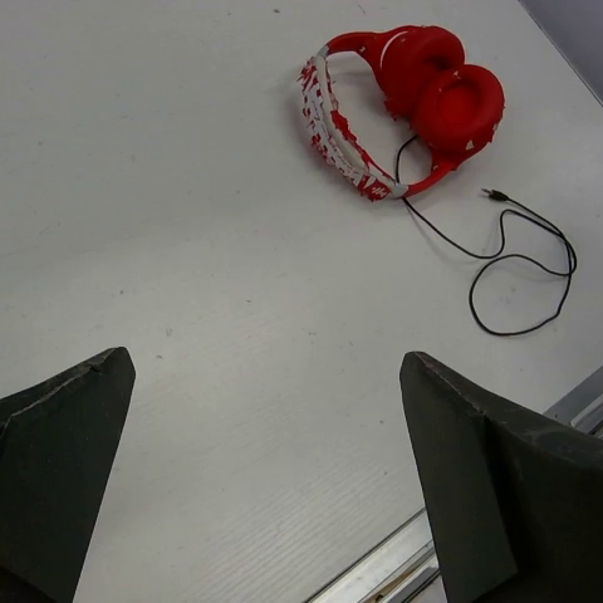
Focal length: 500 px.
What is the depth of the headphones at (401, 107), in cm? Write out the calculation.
Physical size ≈ 16.5 cm
Opposite edges: (343, 34), (451, 169)
Size in pixels = √((451 − 343)² + (169 − 34)²) = 173 px
Depth = focal length × physical size ÷ size in pixels = 500 × 16.5 ÷ 173 = 47.7 cm
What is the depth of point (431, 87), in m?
0.48
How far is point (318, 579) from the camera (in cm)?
32.7
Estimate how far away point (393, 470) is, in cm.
37.1
